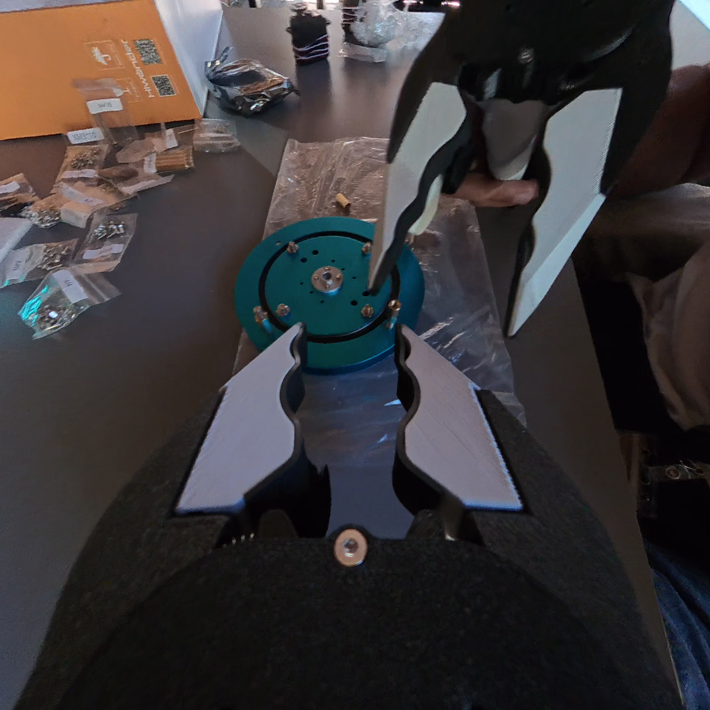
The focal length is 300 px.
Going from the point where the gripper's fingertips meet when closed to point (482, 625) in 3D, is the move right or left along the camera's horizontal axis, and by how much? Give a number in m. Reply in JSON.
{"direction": "right", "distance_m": 0.018}

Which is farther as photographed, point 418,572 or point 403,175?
point 403,175

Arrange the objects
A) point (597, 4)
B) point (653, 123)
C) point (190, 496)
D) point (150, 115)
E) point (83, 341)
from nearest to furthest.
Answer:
point (190, 496) < point (597, 4) < point (83, 341) < point (653, 123) < point (150, 115)

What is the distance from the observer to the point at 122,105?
29.6cm

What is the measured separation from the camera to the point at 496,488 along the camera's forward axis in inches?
2.57

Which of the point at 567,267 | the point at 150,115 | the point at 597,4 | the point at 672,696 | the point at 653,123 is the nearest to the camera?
the point at 672,696

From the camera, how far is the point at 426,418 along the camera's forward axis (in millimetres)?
83

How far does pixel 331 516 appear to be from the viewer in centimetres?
15.3

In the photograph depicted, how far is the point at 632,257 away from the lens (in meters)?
0.369

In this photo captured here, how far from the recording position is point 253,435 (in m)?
0.077

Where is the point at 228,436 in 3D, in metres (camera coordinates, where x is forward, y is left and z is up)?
(0.077, 0.033, -0.021)

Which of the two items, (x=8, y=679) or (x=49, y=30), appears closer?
(x=8, y=679)

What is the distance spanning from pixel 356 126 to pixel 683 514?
47.8 cm

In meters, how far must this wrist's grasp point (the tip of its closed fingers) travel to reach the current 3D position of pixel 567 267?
0.183

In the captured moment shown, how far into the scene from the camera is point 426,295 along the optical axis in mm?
215

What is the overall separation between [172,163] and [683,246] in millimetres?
561

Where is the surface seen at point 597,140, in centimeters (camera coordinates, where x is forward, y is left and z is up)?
(11.9, -9.7, 8.5)

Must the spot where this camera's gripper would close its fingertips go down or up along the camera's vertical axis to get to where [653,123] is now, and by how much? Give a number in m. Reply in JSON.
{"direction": "up", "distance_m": 0.177}

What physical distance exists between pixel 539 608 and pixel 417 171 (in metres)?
0.163

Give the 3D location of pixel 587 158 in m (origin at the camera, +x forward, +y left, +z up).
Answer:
(0.120, -0.094, 0.079)

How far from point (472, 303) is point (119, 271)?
0.266 meters

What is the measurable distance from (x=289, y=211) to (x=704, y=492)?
425 mm

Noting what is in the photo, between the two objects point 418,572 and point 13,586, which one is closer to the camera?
point 418,572

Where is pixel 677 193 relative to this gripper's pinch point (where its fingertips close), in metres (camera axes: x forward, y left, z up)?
(0.204, -0.385, 0.179)

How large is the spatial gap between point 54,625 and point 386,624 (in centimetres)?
5.3

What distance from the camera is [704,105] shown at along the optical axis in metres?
0.242

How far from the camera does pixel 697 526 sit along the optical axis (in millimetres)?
254
